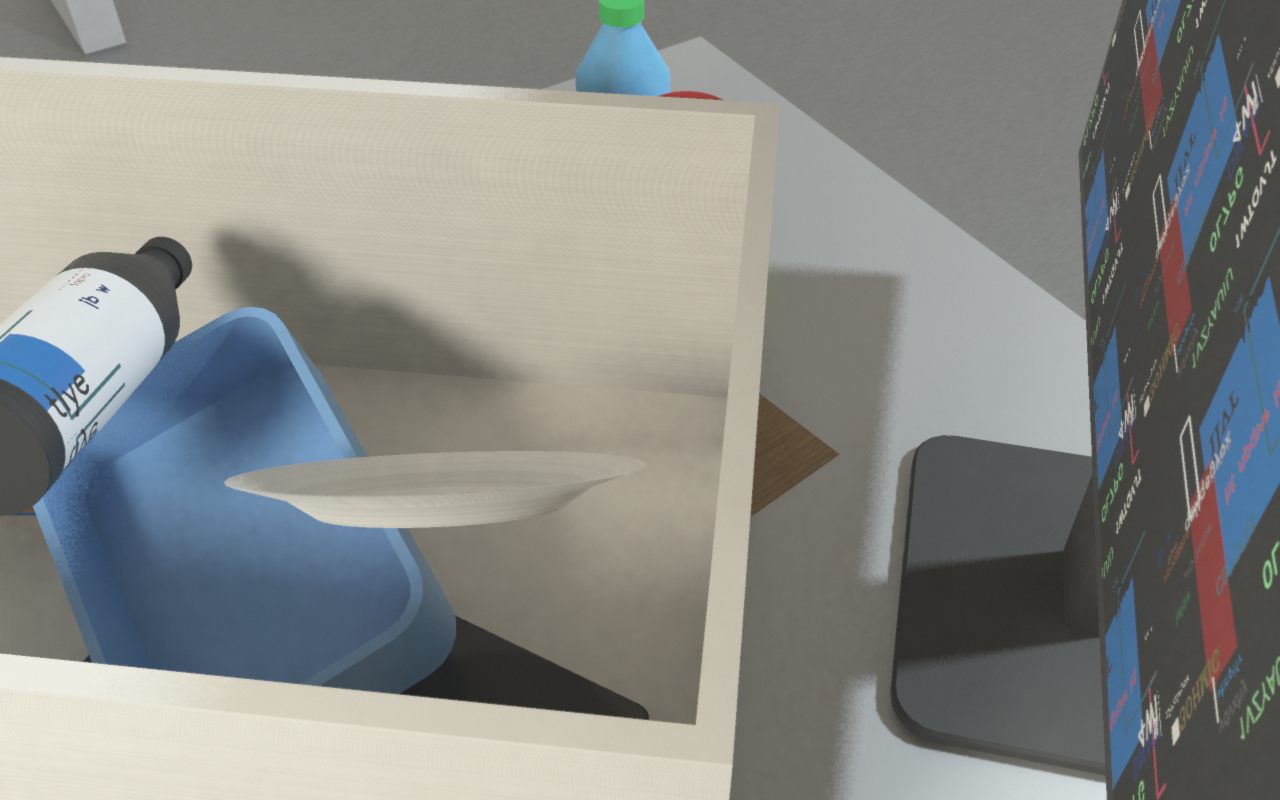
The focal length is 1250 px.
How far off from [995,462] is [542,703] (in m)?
0.323

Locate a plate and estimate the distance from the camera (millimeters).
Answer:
[436, 480], 626 millimeters

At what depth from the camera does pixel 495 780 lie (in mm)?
432

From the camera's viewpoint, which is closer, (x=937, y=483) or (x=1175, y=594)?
(x=1175, y=594)

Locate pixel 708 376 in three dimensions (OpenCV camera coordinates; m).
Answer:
(0.045, -0.015, 0.820)

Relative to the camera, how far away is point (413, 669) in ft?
2.065

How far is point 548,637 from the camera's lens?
69.8cm

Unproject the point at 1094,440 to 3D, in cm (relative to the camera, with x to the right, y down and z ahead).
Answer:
(23.5, 2.1, 64.4)

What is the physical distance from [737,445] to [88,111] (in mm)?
464

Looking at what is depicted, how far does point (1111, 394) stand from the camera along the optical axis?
618 mm

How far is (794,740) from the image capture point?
65.6 centimetres

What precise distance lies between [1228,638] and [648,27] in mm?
2389

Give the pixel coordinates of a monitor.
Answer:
(1154, 457)

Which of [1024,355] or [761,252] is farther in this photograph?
[1024,355]

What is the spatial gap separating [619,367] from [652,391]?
0.097 ft

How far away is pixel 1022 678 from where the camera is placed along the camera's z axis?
2.198 ft

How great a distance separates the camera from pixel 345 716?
0.418m

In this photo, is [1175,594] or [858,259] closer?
[1175,594]

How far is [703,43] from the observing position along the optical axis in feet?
3.830
